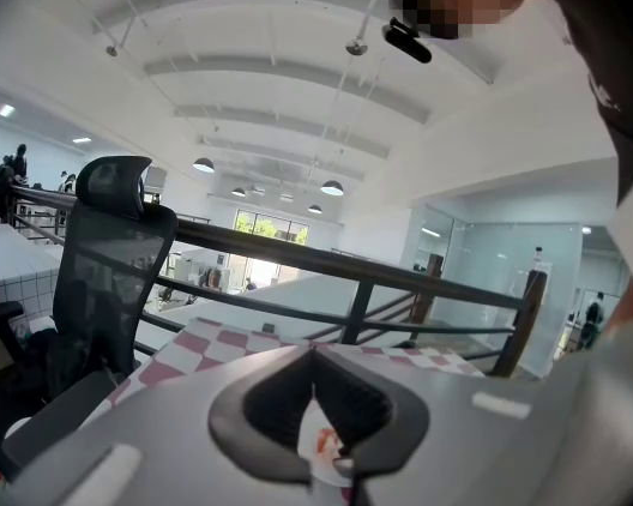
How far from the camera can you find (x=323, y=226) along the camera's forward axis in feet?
19.601

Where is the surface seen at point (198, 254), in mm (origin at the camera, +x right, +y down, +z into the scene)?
(-4758, 63, 6493)

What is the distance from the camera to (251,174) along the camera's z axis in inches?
213.49

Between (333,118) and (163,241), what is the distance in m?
4.059

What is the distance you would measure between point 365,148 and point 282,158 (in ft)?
7.642

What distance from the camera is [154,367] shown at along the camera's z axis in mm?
241

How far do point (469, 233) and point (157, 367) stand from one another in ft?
16.474

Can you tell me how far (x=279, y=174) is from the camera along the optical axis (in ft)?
18.283

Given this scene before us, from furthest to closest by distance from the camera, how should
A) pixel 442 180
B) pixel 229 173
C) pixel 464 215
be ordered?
pixel 229 173 → pixel 464 215 → pixel 442 180

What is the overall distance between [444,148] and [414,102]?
0.981 meters

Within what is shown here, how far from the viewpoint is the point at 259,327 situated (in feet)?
6.506

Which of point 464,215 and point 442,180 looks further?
point 464,215

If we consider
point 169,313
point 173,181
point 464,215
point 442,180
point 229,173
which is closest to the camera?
point 169,313

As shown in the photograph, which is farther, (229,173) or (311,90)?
(229,173)

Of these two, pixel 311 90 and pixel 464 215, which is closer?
pixel 311 90

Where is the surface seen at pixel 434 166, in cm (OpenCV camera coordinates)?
(192.7, -141.1, 252.1)

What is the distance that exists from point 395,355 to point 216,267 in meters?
7.281

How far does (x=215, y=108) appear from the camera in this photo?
10.520 ft

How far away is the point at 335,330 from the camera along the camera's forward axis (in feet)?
7.212

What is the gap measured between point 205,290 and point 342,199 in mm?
6023

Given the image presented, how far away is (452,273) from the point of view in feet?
11.936

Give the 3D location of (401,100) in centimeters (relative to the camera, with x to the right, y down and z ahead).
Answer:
(147.5, -261.8, 243.1)

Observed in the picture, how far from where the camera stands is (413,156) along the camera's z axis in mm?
3130
